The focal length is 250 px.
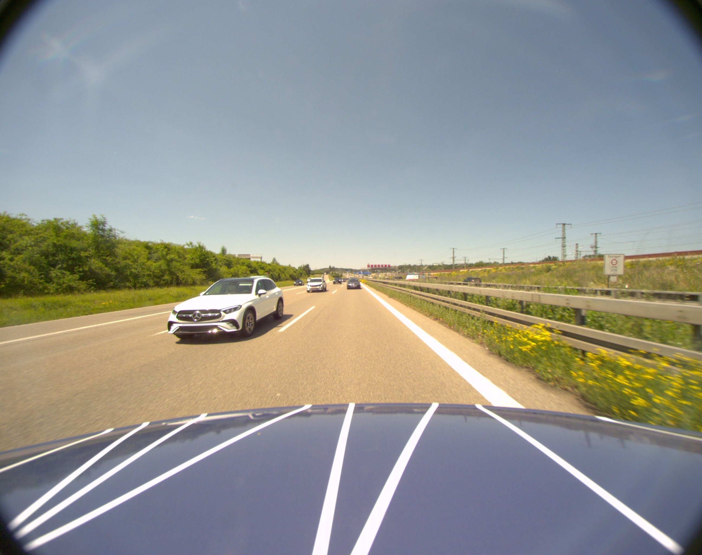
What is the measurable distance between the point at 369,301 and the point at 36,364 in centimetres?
1339

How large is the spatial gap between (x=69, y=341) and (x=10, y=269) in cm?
1596

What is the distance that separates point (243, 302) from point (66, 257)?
23.5 meters

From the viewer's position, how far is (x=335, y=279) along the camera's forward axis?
61.6m

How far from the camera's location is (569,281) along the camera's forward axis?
2954cm

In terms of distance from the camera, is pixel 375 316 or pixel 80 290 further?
pixel 80 290

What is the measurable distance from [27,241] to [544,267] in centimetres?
6058

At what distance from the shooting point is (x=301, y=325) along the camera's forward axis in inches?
341

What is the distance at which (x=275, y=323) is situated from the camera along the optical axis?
9326 millimetres

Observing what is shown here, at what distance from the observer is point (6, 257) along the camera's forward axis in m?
16.2

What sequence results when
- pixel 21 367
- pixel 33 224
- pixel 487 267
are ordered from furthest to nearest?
1. pixel 487 267
2. pixel 33 224
3. pixel 21 367

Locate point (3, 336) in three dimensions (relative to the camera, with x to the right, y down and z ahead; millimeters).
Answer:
(-12025, 1952, 8501)

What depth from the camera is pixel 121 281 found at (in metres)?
23.3

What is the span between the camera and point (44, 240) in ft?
63.4

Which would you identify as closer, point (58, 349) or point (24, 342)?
point (58, 349)

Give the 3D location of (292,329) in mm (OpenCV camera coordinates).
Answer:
(-1955, 1621, 8112)

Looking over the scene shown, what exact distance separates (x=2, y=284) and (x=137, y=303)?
740cm

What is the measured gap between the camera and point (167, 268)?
27.5m

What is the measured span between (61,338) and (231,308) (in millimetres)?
6610

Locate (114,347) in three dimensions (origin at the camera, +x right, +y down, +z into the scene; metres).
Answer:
(-6.32, 1.78, 6.57)

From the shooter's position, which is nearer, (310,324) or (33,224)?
(310,324)

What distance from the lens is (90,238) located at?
22.3 metres

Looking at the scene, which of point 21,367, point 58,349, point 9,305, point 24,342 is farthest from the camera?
point 9,305
